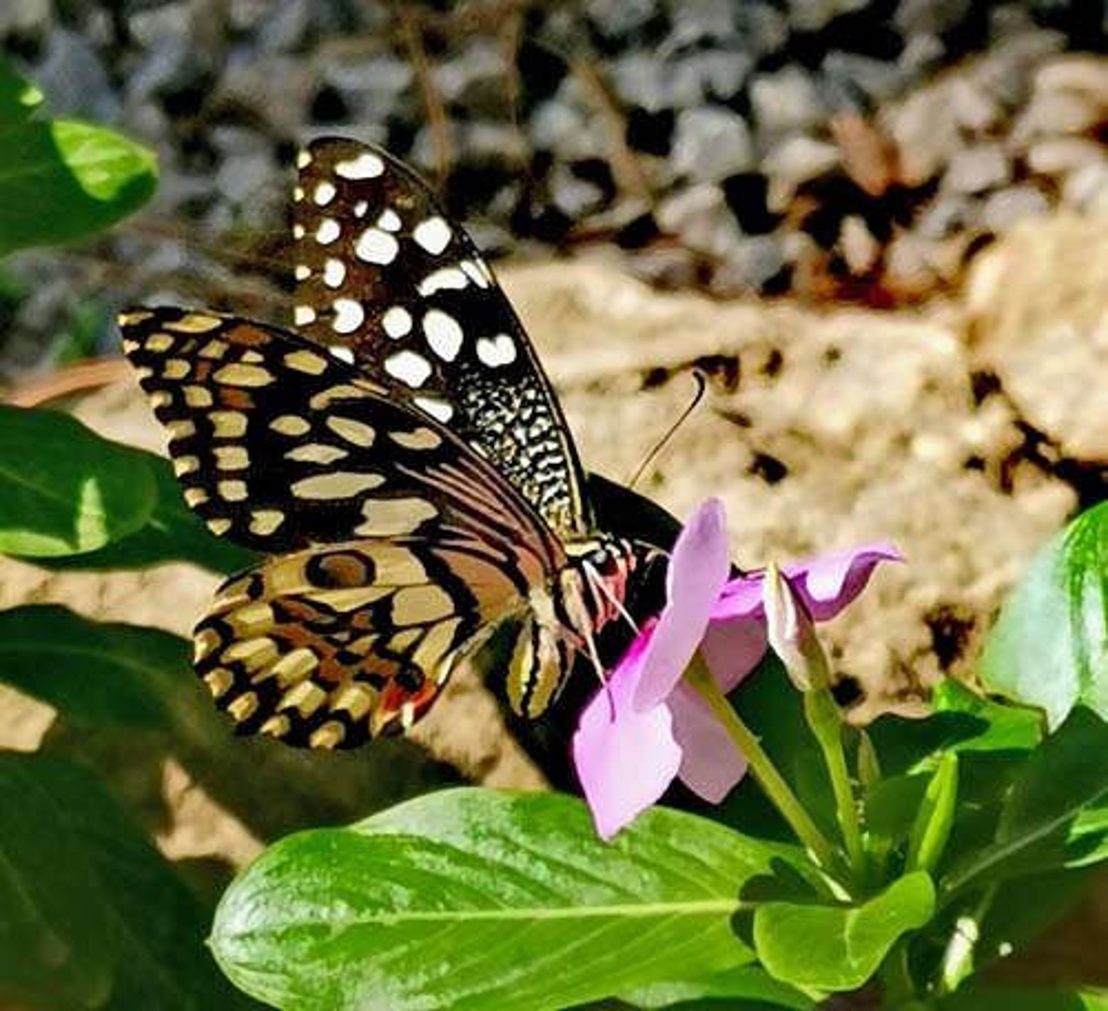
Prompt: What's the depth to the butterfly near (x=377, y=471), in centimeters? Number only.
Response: 39.2

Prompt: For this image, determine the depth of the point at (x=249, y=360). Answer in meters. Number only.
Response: 0.385

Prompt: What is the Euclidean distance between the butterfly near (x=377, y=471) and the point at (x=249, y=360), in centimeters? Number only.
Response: 1.7

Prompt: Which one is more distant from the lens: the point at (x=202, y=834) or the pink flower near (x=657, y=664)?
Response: point at (x=202, y=834)

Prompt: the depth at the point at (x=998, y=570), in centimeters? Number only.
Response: 44.8

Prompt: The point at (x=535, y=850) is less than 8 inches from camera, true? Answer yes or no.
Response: no

